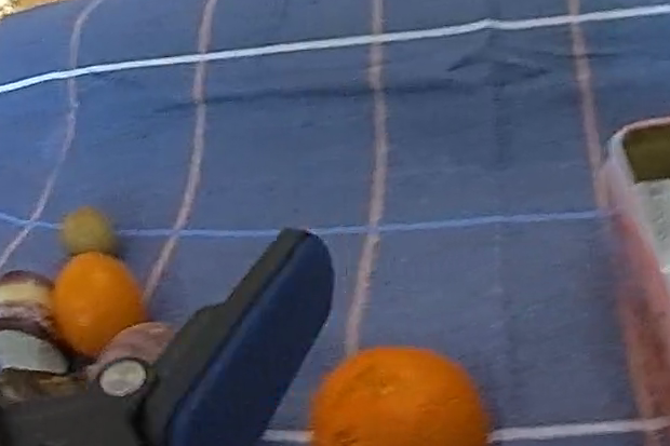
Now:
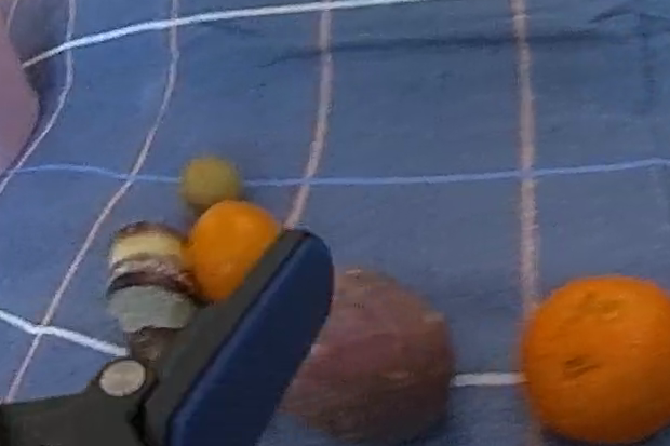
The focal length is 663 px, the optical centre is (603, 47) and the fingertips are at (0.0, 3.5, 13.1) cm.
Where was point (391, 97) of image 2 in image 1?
[256, 149]
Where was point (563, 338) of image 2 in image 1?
[338, 409]
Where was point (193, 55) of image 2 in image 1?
[89, 105]
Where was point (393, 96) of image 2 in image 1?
[258, 148]
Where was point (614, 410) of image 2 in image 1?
out of view
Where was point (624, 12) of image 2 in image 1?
[479, 60]
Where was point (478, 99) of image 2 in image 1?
[335, 151]
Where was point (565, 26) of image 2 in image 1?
[421, 76]
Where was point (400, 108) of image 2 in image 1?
[263, 160]
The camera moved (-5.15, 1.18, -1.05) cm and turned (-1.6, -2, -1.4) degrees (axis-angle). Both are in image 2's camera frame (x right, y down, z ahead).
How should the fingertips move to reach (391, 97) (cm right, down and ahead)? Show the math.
Same point in image 1: (256, 149)
Lens distortion: too large to triangulate
Depth ≈ 27.4 cm
Right of the camera ≈ -9.1 cm
Down from the camera ≈ 2.2 cm
Offset = (right, down, depth) - fingertips = (-9.1, 2.2, 27.4) - (0.0, 3.5, 13.1) = (-9.1, -1.3, 14.3) cm
Between the fingers? no
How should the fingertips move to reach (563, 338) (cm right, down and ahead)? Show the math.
Same point in image 1: (338, 409)
Lens distortion: too large to triangulate
Depth ≈ 14.9 cm
Right of the camera ≈ -1.0 cm
Down from the camera ≈ 7.0 cm
Offset = (right, down, depth) - fingertips = (-1.0, 7.0, 14.9) - (0.0, 3.5, 13.1) = (-1.0, 3.5, 1.8) cm
Between the fingers? no
